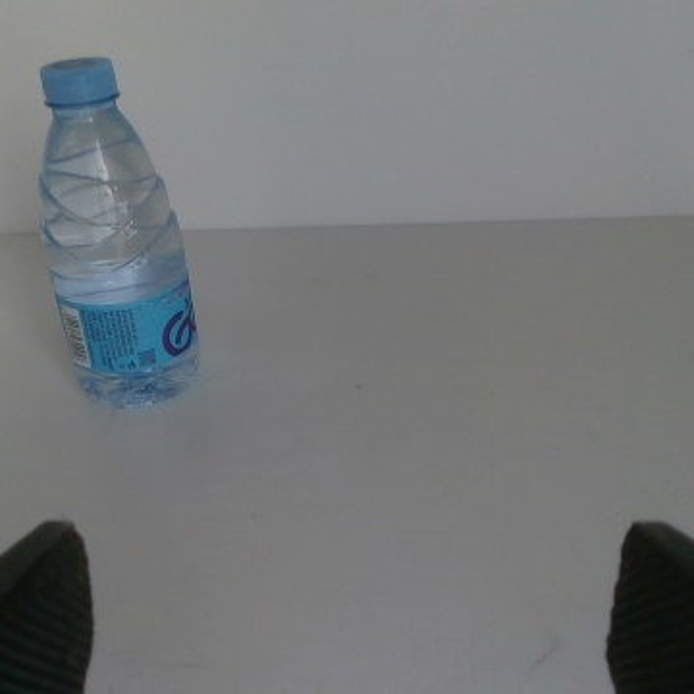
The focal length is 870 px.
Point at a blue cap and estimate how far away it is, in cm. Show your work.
Position in the image: (80, 80)
Opposite edges: (42, 87), (115, 75)
Span in pixels = √((115 - 42)² + (87 - 75)²) = 74 px
Actual span ≈ 3.1 cm
Depth = focal length × actual span / span in pixels = 870 × 3.1 / 74 = 36.4 cm
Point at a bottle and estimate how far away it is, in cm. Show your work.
Position in the image: (112, 243)
Opposite edges: (72, 61), (149, 403)
Span in pixels = √((149 - 72)² + (403 - 61)²) = 351 px
Actual span ≈ 16.6 cm
Depth = focal length × actual span / span in pixels = 870 × 16.6 / 351 = 41.1 cm
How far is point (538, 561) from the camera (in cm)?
33.0
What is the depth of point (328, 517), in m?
0.36
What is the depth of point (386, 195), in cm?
62.9
